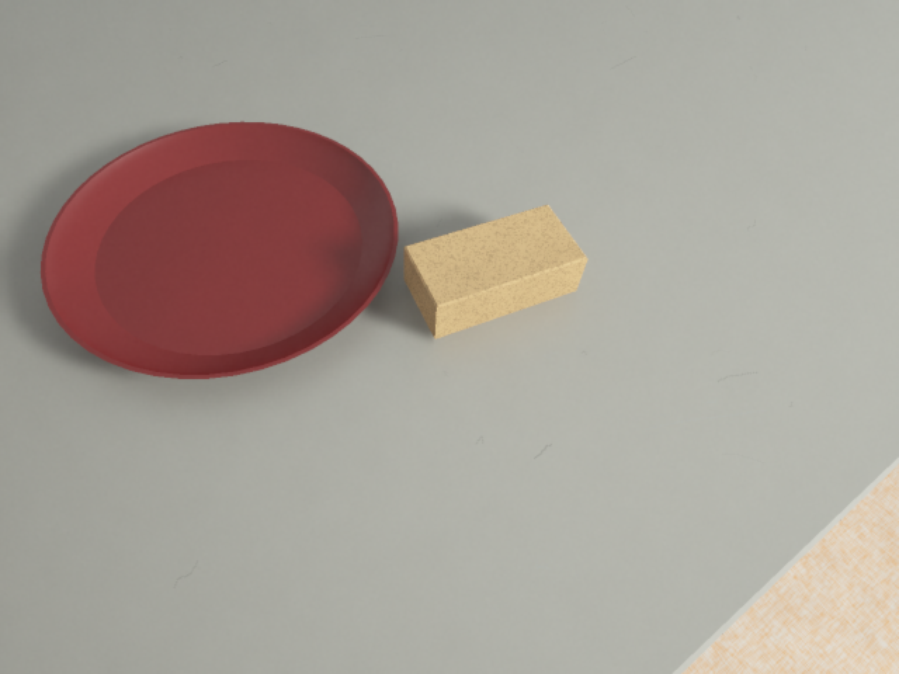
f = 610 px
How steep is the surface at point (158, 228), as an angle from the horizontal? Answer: 0°
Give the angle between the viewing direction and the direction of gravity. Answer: 34°
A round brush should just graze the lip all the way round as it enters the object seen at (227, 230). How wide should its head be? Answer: 6 inches
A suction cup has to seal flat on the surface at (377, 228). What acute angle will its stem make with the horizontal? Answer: 58°
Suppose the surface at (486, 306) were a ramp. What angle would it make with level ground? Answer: 90°
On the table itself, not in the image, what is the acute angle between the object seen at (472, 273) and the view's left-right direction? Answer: 24°
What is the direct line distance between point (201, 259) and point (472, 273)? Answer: 5 inches
